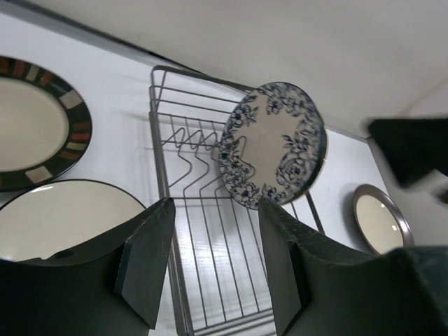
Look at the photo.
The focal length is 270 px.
Is the gripper to the left or right of the rack at 211,280 in the image?
A: left B: right
=> B
Toward the rack at 211,280: must the patterned-edge plate at 34,126 shift left or right in the frame?
A: right B: left
=> A
Ignoring horizontal offset, is the rack at 211,280 down or up from the patterned-edge plate at 34,126 in the frame?
A: up B: down
=> B
